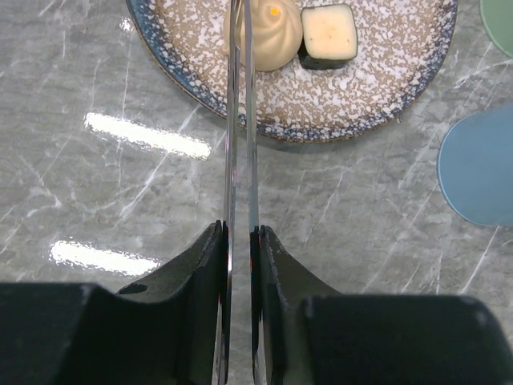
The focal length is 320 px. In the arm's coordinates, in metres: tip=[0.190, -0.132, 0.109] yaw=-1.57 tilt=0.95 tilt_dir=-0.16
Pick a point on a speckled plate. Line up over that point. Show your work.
Speckled plate: pixel (405, 35)
Where the gripper would land: (221, 222)
Error right in the picture ≈ 0.154 m
Error up in the picture ≈ 0.163 m
Picture right, in the arm's axes = (cos(yaw), sin(yaw)) = (cos(-1.57), sin(-1.57)) = (0.001, -1.000)
Picture up, in the arm's axes = (-sin(yaw), cos(yaw)) = (1.000, 0.001)
Move = error right · picture right + error up · picture up = 0.154 · (0.001, -1.000) + 0.163 · (1.000, 0.001) = (0.163, -0.154) m
Goal = tip + move = (0.190, -0.132) + (0.163, -0.154) = (0.353, -0.286) m
Length of the move = √(0.163² + (-0.154)²) = 0.224 m
Lined up already (within 0.02 m)? 0.224 ≥ 0.02, so no
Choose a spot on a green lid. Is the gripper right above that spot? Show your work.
Green lid: pixel (499, 23)
Where the gripper would land: (221, 222)
Error right in the picture ≈ 0.250 m
Error up in the picture ≈ 0.185 m
Picture right, in the arm's axes = (cos(yaw), sin(yaw)) = (cos(-1.57), sin(-1.57)) = (0.001, -1.000)
Picture up, in the arm's axes = (-sin(yaw), cos(yaw)) = (1.000, 0.001)
Move = error right · picture right + error up · picture up = 0.250 · (0.001, -1.000) + 0.185 · (1.000, 0.001) = (0.185, -0.250) m
Goal = tip + move = (0.190, -0.132) + (0.185, -0.250) = (0.375, -0.382) m
Length of the move = √(0.185² + (-0.250)²) = 0.311 m
Lined up (within 0.02 m)? 0.311 ≥ 0.02, so no
